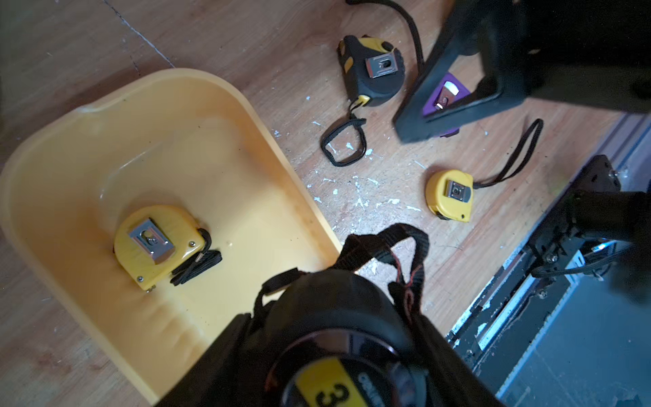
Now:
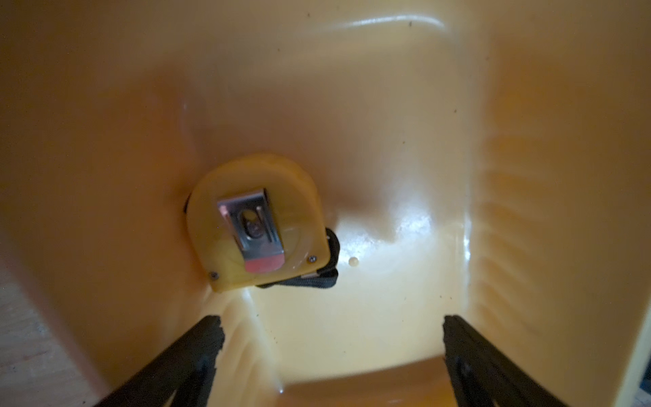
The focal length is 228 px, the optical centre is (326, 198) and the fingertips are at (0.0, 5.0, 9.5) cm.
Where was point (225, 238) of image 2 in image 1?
[139, 254]
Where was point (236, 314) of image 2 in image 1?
[167, 310]
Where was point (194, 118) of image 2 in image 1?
[103, 209]
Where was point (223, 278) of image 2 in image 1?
[146, 278]
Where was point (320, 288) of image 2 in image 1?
[215, 265]
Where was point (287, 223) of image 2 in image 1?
[169, 230]
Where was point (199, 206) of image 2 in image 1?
[119, 243]
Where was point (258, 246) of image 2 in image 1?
[158, 247]
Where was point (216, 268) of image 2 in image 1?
[140, 273]
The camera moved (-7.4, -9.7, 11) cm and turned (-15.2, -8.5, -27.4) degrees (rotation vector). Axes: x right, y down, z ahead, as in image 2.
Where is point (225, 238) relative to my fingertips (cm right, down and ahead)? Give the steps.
Same point in image 1: (139, 254)
Lens distortion: small
Without the rotation = (139, 254) rotated by (15.2, 8.5, 27.4) degrees = (195, 116)
Disparity in y = 116 - 238 = -122 px
Pixels from centre = 116 - 198 = -82 px
Depth = (focal length * move down - pixels from centre * move ahead) / disparity = (228 * (-9.7) - (-82) * 11) / (-122) = (-2211.6 - (-902)) / (-122) = -1309.6 / (-122) = 10.7 cm
Right of the camera = (x - centre x) * depth / focal length = (225 - 326) * 10.7 / 228 = -4.7 cm
Down from the camera = (y - centre y) * depth / focal length = (238 - 198) * 10.7 / 228 = 1.9 cm
Offset = (right, down, depth) - fingertips = (-4.7, 1.9, 10.7) - (0.0, 5.0, 9.5) = (-4.7, -3.1, 1.2) cm
Between the fingers? no
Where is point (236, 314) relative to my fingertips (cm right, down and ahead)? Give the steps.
Same point in image 1: (167, 310)
Lens distortion: small
Without the rotation = (167, 310) rotated by (15.2, 8.5, 27.4) degrees = (203, 173)
Disparity in y = 173 - 314 = -141 px
Pixels from centre = 173 - 198 = -25 px
Depth = (focal length * move down - pixels from centre * move ahead) / disparity = (228 * (-9.7) - (-25) * 11) / (-141) = (-2211.6 - (-275)) / (-141) = -1936.6 / (-141) = 13.7 cm
Right of the camera: about -5.5 cm
Down from the camera: about 6.6 cm
Offset = (right, down, depth) - fingertips = (-5.5, 6.6, 13.7) - (0.0, 5.0, 9.5) = (-5.5, 1.6, 4.2) cm
Between the fingers? no
